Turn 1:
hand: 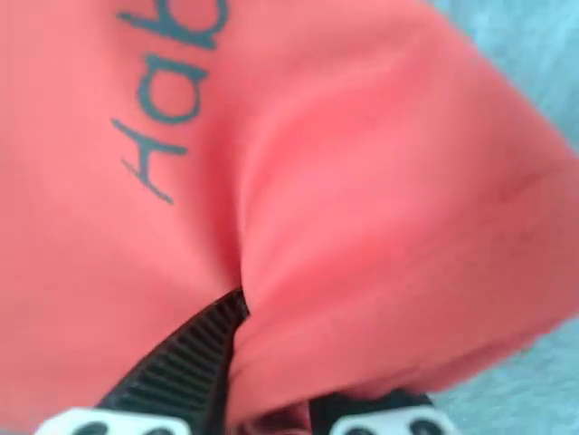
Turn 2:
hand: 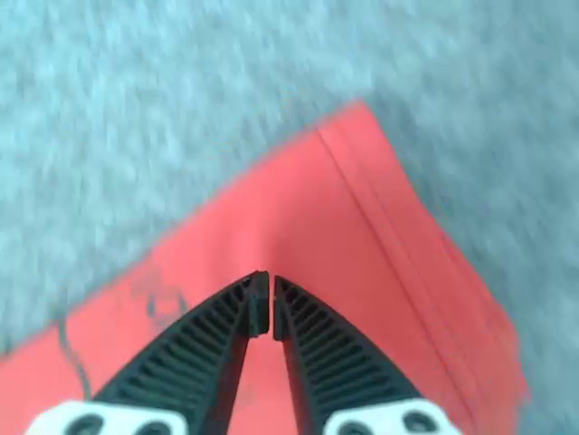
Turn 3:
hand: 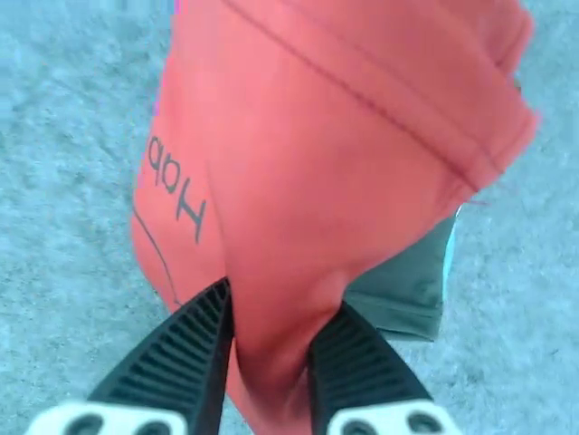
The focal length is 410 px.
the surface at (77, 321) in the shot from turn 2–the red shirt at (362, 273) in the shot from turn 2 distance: 0.105 m
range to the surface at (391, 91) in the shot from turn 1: 0.108 m
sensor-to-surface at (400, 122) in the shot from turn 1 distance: 0.110 m
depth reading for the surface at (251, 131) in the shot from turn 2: 0.142 m
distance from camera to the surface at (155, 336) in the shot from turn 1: 0.138 m
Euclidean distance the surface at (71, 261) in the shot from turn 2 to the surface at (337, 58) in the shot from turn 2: 0.118 m
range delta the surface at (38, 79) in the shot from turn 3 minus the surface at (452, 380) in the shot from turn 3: -0.077 m
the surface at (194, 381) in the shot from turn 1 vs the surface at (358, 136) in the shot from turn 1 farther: the surface at (358, 136) in the shot from turn 1
